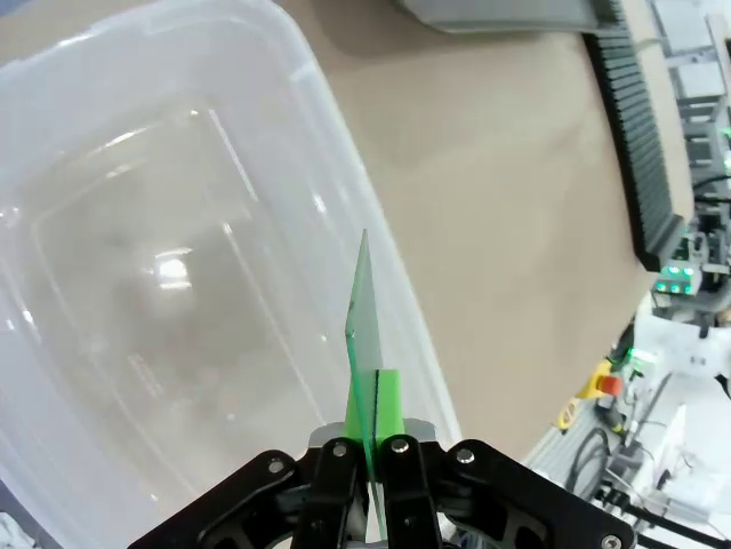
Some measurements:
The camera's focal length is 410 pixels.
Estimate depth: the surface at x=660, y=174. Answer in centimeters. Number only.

57.9

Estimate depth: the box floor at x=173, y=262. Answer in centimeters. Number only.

23.9

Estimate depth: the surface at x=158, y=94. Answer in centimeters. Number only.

22.0

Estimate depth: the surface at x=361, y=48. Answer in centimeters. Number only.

29.1

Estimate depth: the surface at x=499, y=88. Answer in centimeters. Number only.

37.5

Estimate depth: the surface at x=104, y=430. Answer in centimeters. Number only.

22.1

